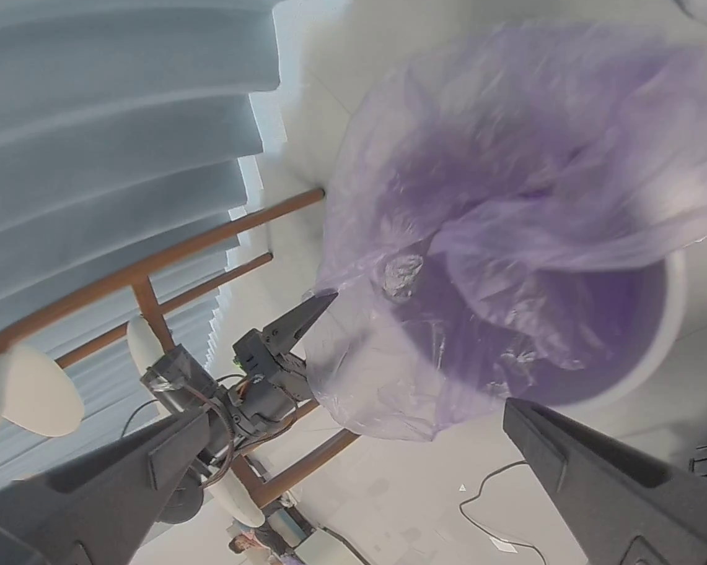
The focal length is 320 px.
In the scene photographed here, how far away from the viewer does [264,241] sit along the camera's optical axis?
0.900 metres

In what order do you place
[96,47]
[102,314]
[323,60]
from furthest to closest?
1. [102,314]
2. [323,60]
3. [96,47]

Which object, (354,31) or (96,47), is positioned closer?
(96,47)

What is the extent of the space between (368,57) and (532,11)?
0.841 feet

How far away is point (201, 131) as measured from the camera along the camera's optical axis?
568 millimetres

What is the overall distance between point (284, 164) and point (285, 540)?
3731mm

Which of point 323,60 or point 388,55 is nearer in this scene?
point 388,55

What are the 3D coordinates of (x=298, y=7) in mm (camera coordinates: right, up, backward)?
(-104, 506, -468)

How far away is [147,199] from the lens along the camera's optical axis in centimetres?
64.0

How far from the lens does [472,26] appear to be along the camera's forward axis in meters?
0.311

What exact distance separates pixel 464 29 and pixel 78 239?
31.65 inches

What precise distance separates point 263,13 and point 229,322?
128.5 cm

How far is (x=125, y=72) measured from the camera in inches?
13.98

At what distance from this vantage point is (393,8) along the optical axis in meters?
0.363

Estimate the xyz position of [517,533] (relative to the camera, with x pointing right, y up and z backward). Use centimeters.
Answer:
(43.5, -69.0, -68.8)

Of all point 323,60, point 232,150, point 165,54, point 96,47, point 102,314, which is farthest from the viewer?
point 102,314

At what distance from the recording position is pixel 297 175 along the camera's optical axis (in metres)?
0.693

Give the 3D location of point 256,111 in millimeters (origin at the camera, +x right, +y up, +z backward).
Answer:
(-232, 401, -683)

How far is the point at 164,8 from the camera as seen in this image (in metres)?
0.347

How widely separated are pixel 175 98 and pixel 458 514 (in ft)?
4.123

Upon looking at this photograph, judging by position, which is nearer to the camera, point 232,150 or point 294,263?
point 232,150

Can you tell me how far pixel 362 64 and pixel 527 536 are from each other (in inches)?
44.67

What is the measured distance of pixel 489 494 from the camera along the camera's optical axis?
712mm
